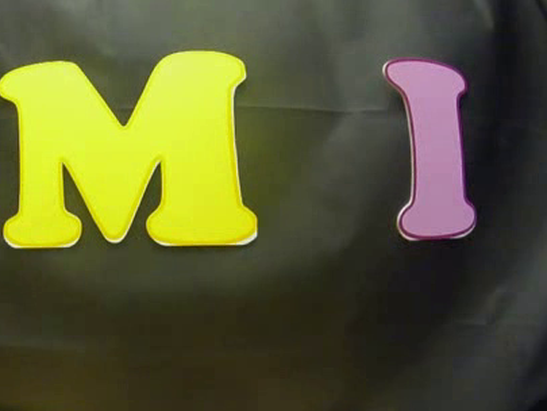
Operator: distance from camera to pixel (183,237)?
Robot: 22 inches
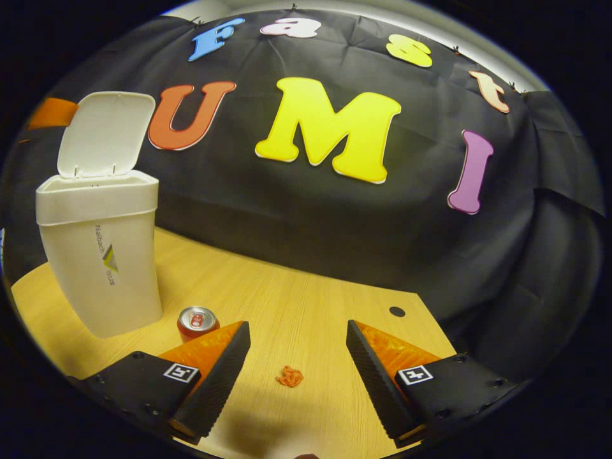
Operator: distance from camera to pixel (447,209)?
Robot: 20 inches
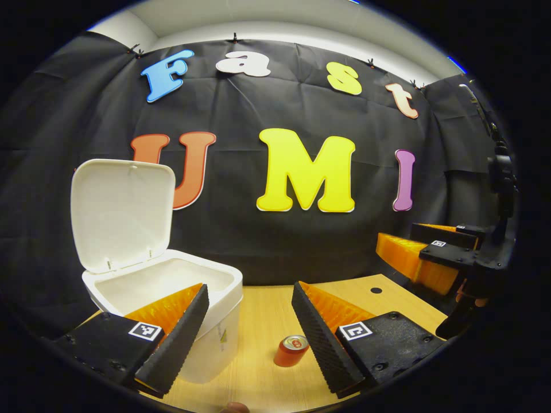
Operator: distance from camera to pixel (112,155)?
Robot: 17 inches
